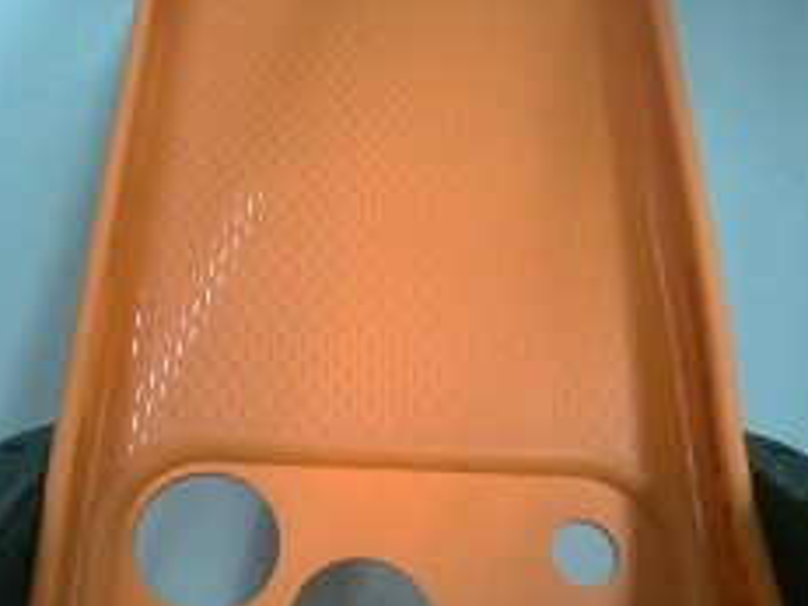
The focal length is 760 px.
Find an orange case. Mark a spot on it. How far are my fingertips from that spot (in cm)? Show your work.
Where the fingertips would meet: pixel (379, 467), depth ≈ 11.4 cm
Orange case: pixel (404, 324), depth ≈ 8.7 cm
Ahead = object depth - fingertip depth = 8.7 - 11.4 = -2.7 cm
Right of the fingertips ≈ 0.1 cm
Down from the fingertips ≈ -1.8 cm
Straight-line distance = √(ahead² + right² + down²) = √((-2.7)² + 0.1² + (-1.8)²) = 3.2 cm
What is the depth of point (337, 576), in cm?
15.0
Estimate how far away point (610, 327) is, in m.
0.087
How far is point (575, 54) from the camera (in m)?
0.102
